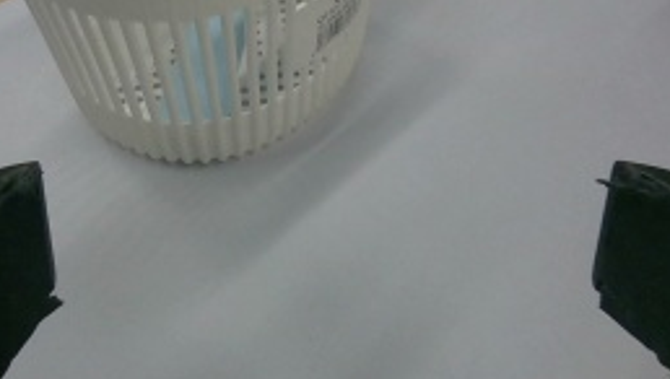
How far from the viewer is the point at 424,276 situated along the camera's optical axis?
220 millimetres

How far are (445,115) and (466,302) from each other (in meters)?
0.094

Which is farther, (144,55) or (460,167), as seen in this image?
(460,167)

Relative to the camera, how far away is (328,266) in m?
0.219

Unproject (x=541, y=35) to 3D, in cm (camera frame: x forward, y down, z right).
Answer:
(30.9, -8.4, 11.0)

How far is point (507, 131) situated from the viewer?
0.266 metres

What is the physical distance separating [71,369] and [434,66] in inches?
8.41

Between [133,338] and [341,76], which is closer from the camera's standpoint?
[133,338]

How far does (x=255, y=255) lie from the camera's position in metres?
0.219

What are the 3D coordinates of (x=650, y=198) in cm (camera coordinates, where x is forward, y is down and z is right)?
(8.3, 0.1, 4.4)

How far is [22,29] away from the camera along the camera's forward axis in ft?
0.949

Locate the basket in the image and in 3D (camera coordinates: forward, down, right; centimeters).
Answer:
(209, 35), at (17.5, -5.0, -4.0)

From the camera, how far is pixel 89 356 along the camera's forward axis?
0.191 metres

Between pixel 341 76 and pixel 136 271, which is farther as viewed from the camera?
pixel 341 76

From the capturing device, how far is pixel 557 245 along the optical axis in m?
0.231

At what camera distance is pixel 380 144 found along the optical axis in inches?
10.13

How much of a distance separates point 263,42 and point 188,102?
3.7cm

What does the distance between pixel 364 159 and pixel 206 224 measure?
0.245 feet
